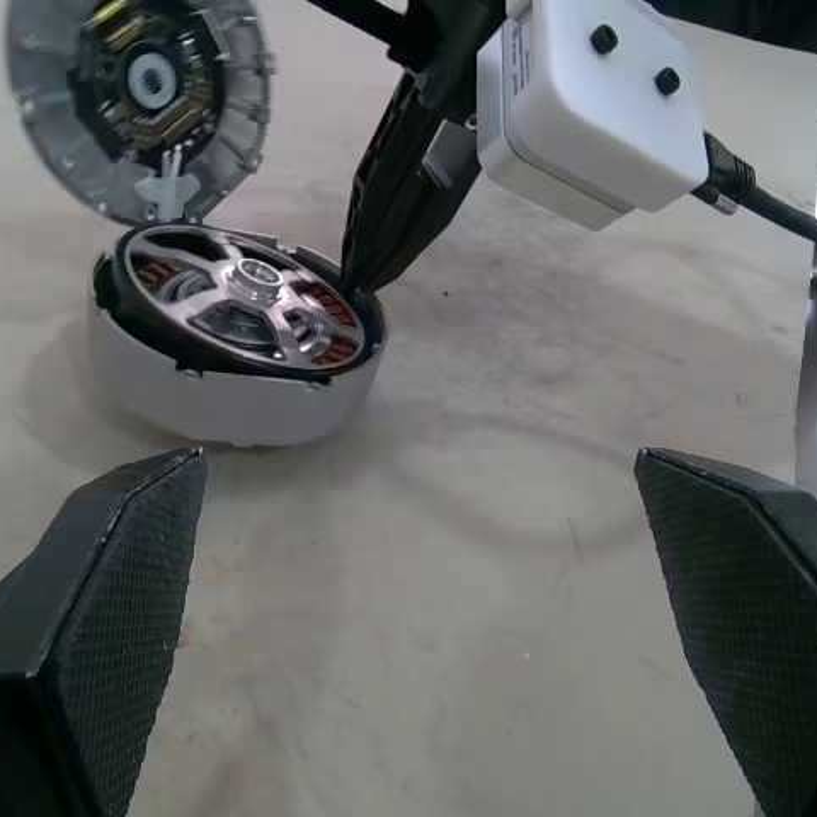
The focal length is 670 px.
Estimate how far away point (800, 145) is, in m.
0.429
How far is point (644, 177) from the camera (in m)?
0.143
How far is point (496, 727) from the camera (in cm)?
16.7
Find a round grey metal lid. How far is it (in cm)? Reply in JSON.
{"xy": [145, 94], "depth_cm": 20.4}
